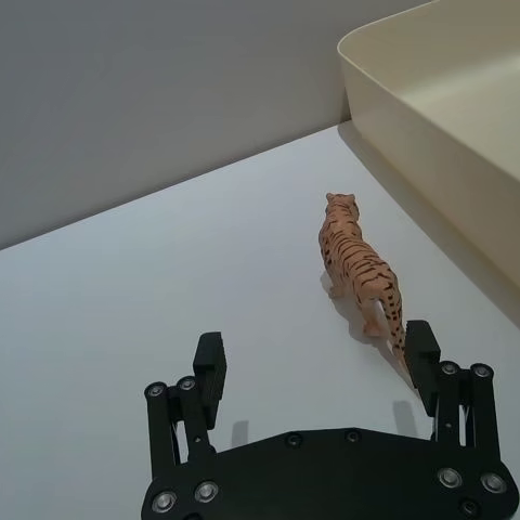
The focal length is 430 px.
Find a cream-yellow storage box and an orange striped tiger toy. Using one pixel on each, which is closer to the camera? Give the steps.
Cream-yellow storage box: pixel (466, 195), depth ≈ 24.3 cm
Orange striped tiger toy: pixel (358, 272), depth ≈ 21.8 cm
Comparison: 21.8 < 24.3
Closer: orange striped tiger toy
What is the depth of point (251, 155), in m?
0.42
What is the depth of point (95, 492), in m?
0.21
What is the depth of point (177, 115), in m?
0.37
